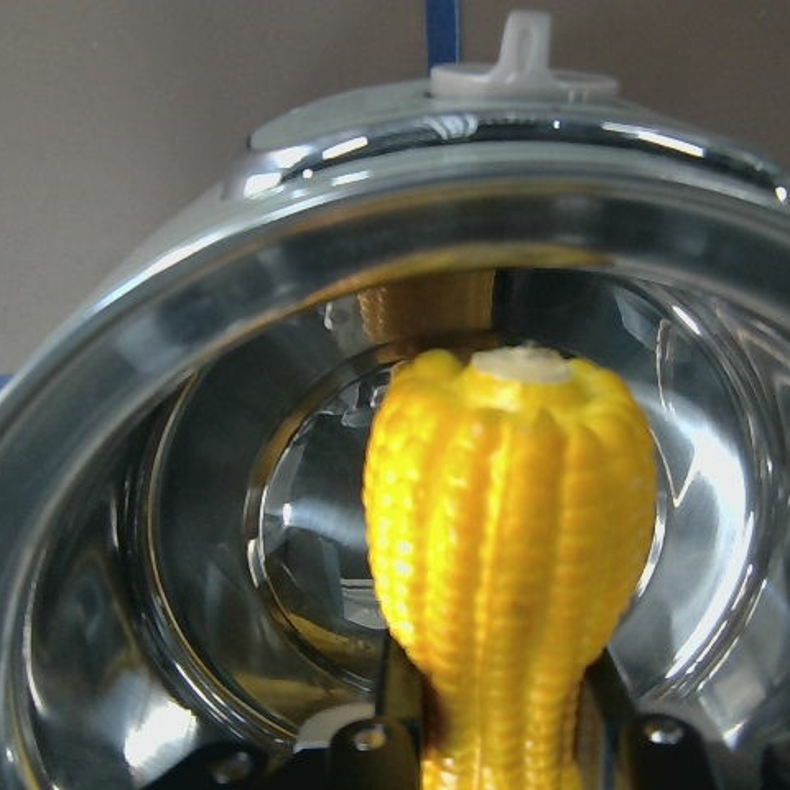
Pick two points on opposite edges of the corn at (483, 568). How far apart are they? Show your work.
Physical size ≈ 4.7 cm
Opposite edges: (372, 568), (642, 568)
Apparent size = 642 - 372 = 270 px
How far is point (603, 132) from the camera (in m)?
0.127
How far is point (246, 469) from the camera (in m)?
0.227
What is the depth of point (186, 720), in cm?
22.0
